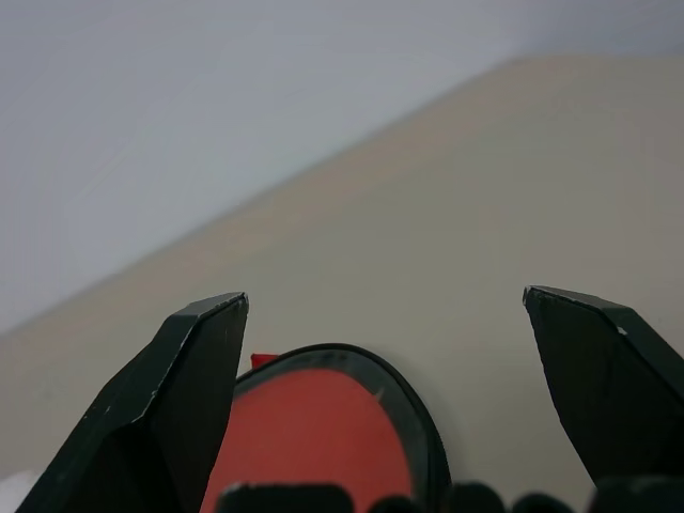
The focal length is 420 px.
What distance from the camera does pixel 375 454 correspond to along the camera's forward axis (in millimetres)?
182

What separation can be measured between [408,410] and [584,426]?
0.387ft

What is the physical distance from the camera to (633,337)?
68 millimetres

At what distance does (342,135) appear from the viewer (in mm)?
623

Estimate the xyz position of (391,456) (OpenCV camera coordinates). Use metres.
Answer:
(0.023, 0.085, 0.177)

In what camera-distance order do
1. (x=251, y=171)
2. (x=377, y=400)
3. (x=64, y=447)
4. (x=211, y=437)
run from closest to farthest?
(x=64, y=447), (x=211, y=437), (x=377, y=400), (x=251, y=171)

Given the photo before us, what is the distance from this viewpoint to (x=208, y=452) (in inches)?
2.97

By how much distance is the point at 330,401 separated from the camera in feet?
0.693

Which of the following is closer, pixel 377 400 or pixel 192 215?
pixel 377 400

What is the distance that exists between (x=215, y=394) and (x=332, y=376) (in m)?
0.148

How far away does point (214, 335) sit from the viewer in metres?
0.080

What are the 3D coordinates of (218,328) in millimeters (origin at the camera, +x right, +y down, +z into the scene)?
(-23, 14, 82)

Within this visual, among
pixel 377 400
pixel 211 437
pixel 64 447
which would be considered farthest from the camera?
pixel 377 400

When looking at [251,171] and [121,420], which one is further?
[251,171]

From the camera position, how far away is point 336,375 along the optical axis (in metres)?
0.221

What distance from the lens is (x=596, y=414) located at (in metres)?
0.074

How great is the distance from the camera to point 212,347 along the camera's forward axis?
0.078 m

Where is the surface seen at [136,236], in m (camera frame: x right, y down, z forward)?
(-0.299, -0.029, 0.627)

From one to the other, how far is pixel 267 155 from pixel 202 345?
1.861ft

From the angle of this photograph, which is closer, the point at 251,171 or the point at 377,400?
the point at 377,400

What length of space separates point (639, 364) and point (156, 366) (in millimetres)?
74

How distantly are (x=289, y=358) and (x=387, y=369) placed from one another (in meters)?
0.062

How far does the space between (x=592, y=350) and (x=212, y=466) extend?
7.3cm
